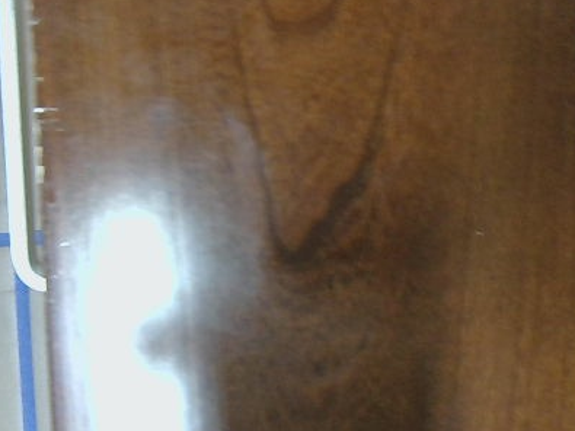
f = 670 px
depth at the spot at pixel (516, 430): 27.9cm
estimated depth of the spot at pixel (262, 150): 27.0cm
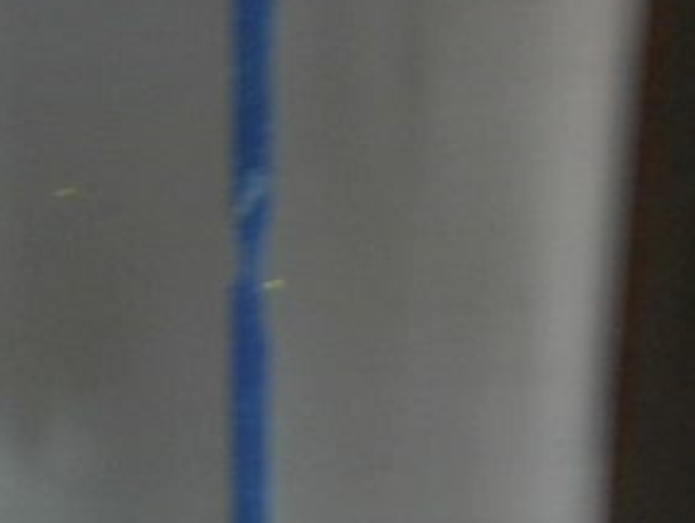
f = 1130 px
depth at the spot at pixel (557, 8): 29.6cm
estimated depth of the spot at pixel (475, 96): 29.2cm
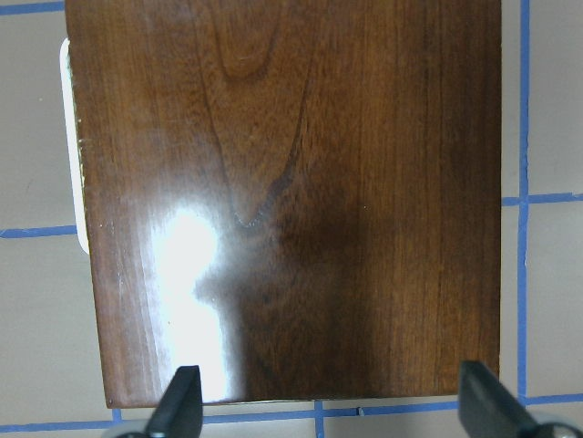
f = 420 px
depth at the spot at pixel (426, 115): 25.8cm
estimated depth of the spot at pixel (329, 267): 27.0cm
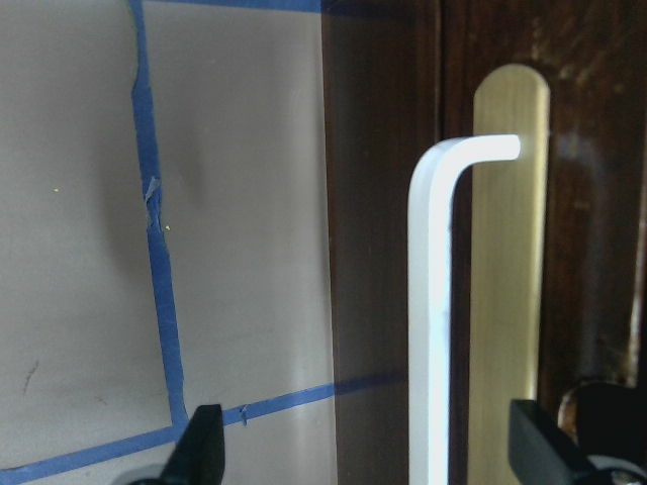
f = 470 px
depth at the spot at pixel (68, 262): 24.2cm
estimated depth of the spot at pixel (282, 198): 28.2cm
